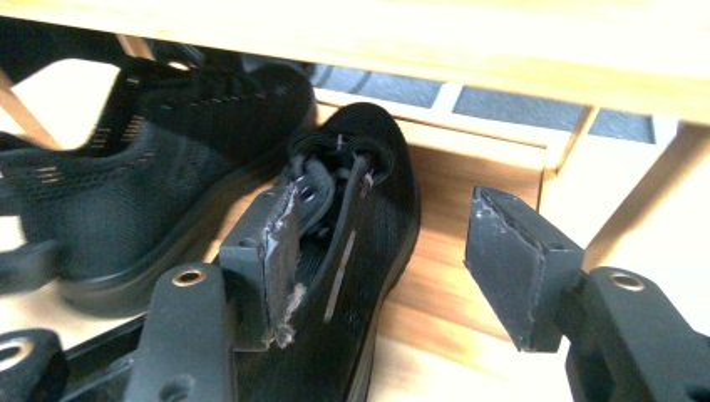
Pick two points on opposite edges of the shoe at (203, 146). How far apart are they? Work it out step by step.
True size ≈ 23.0 cm
Edges: (33, 243), (310, 87)
Size in pixels = √((310 − 33)² + (243 − 87)²) = 318 px
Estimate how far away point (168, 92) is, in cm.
23.5
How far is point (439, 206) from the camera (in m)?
0.288
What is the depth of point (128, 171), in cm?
20.7
